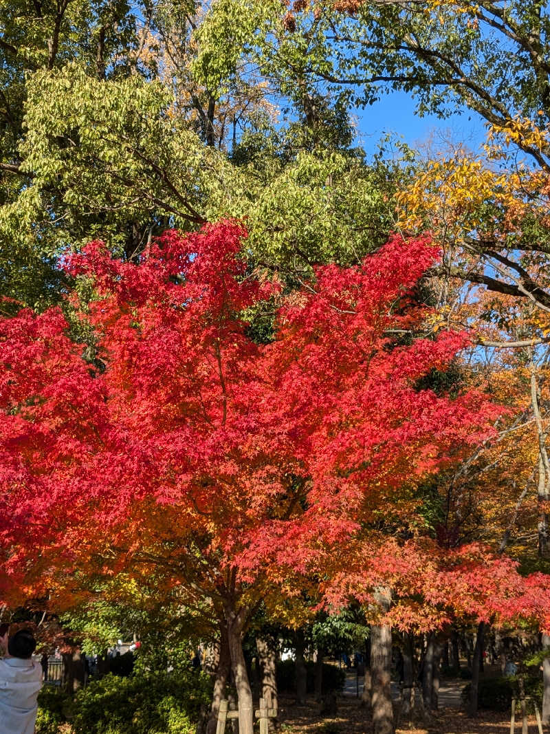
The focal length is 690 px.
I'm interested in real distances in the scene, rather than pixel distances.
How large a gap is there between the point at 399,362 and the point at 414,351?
11.4 inches

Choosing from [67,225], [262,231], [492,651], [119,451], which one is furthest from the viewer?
[492,651]

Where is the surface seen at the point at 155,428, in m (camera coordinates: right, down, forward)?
(-1.56, 0.81, 8.99)

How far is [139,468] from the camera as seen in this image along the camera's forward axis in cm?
785

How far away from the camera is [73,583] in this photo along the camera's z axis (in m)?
10.3

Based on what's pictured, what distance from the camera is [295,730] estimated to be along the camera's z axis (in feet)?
57.4

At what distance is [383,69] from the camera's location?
13492mm

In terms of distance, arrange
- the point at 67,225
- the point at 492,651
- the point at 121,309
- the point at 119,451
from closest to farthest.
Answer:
1. the point at 119,451
2. the point at 121,309
3. the point at 67,225
4. the point at 492,651

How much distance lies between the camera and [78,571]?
1115 centimetres

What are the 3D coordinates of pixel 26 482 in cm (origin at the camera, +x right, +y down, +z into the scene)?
(-302, 140, 834)

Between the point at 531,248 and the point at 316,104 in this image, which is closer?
the point at 531,248

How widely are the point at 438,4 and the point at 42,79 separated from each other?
907 centimetres

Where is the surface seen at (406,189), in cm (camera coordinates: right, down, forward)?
(269, -362, 1402)

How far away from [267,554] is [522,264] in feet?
22.3

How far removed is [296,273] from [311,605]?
23.3ft

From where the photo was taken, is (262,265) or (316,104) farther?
(316,104)

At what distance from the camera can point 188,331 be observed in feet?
29.8

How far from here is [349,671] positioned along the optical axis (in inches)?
2055

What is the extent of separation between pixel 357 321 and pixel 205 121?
14.6 m

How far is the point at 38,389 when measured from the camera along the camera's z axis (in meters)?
9.42

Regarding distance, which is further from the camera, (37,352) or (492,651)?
(492,651)

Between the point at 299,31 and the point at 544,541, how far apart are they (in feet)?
46.6

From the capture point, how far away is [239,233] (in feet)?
30.4
